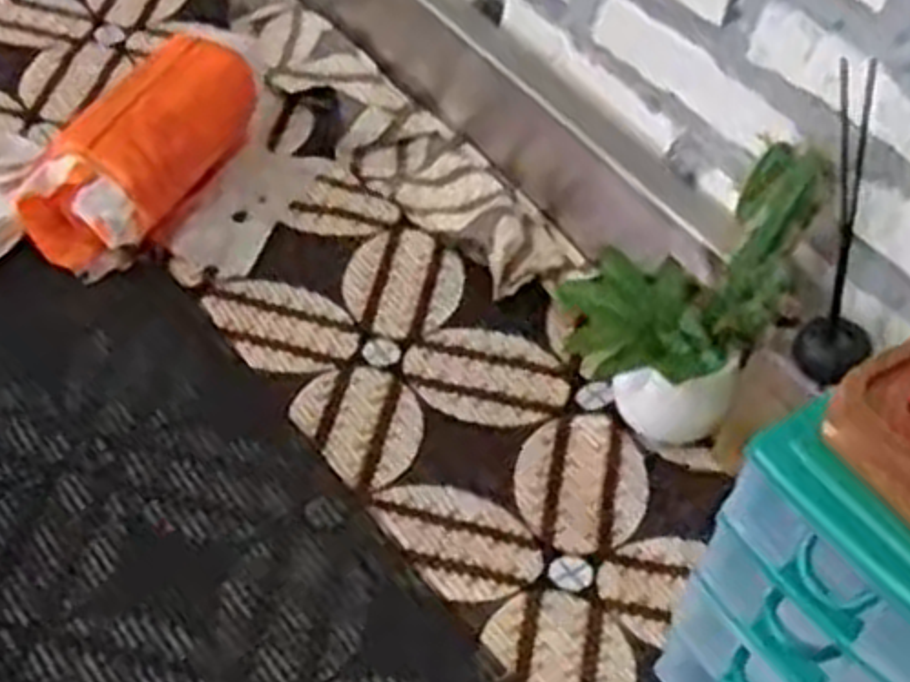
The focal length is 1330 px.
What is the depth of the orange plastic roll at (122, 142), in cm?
95.0
